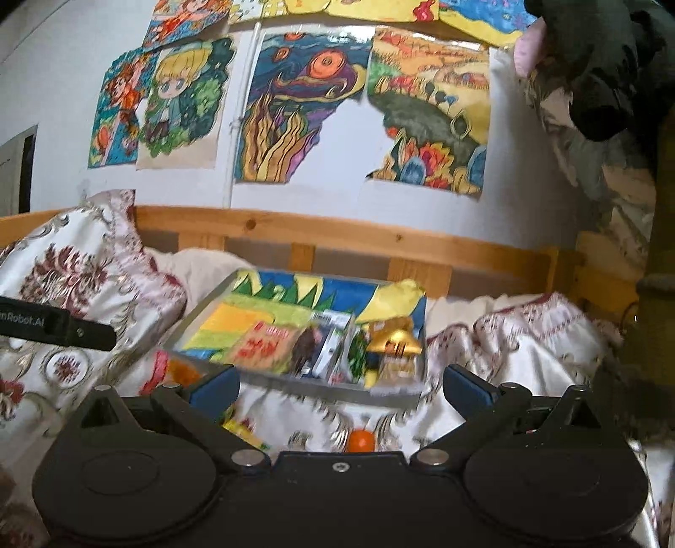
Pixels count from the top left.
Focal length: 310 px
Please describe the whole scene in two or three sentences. An open black gripper faces a shallow tray of packaged items, set on pale fabric with a dark red floral pattern. A wooden rail runs behind it, and colorful drawings and paintings hang on the white wall above. A large dark shape fills part of the right side of the view.
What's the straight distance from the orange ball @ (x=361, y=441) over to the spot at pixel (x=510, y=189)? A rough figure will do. 57 centimetres
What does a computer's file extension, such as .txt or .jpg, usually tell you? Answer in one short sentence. It usually tells you what type of file it is.
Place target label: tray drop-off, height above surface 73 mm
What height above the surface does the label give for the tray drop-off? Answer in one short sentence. The label gives a height of 73 mm above the surface.
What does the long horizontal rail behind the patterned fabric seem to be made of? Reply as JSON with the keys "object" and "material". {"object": "long horizontal rail", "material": "wood"}
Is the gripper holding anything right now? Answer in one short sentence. No, the gripper's jaws are open and don't appear to be holding anything.
